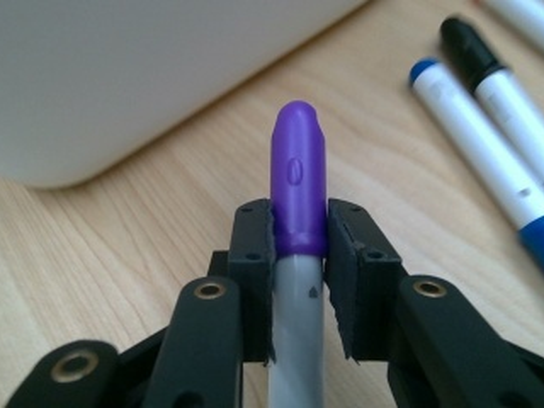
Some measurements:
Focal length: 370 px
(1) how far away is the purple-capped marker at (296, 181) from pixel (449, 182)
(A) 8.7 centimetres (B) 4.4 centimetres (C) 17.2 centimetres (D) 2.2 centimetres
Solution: A
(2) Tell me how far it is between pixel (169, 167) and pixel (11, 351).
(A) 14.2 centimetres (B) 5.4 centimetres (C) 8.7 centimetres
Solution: C
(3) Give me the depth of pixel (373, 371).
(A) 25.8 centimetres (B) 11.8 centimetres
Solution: B
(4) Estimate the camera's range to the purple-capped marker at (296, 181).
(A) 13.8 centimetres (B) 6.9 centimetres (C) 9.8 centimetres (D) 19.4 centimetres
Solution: C
